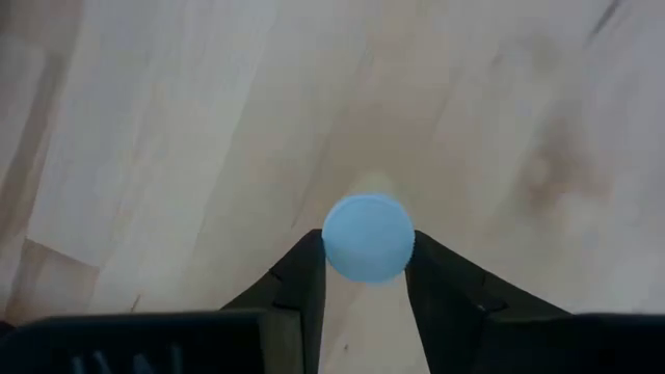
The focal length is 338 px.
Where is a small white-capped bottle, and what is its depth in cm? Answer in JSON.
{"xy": [366, 236], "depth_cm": 9.5}
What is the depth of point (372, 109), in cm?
17.0
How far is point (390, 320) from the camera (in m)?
0.188
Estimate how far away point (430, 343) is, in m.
0.083
